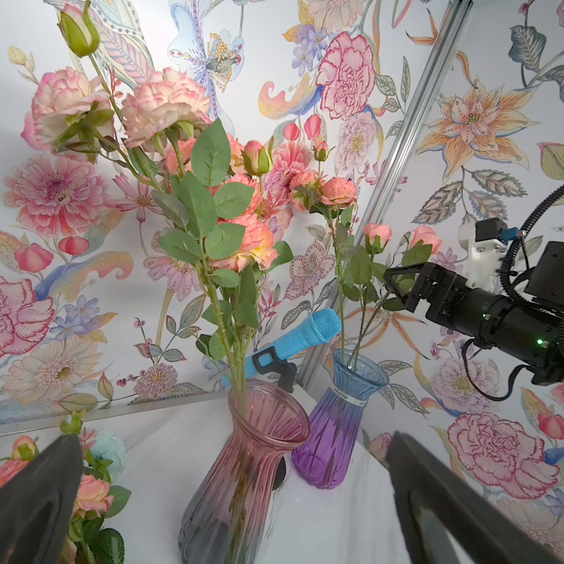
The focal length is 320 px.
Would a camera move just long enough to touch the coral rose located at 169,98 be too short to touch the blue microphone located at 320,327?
Yes
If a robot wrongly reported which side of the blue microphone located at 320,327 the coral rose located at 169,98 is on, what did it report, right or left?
Right
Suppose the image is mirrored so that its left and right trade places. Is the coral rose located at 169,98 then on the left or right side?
Right
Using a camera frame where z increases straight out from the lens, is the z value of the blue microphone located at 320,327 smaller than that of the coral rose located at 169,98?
No
